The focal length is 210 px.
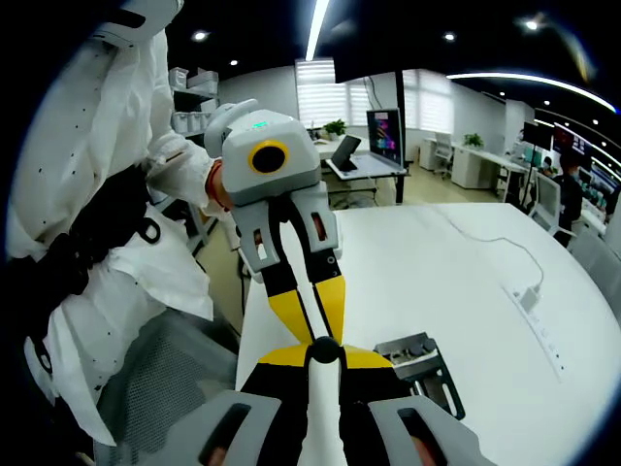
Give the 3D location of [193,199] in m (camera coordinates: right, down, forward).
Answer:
(-0.168, -0.061, 0.234)

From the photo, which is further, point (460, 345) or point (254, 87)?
point (254, 87)

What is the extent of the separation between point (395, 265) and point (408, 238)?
12.6 centimetres

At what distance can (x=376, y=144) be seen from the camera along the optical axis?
846mm

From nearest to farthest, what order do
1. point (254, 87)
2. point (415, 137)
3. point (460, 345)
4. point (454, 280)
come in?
point (460, 345) → point (454, 280) → point (254, 87) → point (415, 137)

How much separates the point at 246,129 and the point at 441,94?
207.86 inches

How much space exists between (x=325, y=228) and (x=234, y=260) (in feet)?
5.705

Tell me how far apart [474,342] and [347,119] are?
4.497 m

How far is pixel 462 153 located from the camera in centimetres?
257.4

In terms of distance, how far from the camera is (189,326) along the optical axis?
0.240 m

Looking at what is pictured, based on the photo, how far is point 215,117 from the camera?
0.126 metres

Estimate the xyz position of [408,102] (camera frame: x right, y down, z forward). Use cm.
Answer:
(194.0, -308.6, 334.8)

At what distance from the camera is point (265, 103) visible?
3.426 m

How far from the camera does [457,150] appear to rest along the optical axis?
2668 mm

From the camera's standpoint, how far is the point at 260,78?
3.099m

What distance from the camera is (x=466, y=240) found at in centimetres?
49.0

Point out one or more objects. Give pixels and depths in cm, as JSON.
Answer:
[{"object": "rubber stopper", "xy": [323, 350], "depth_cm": 10.4}]

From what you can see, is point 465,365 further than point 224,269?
No
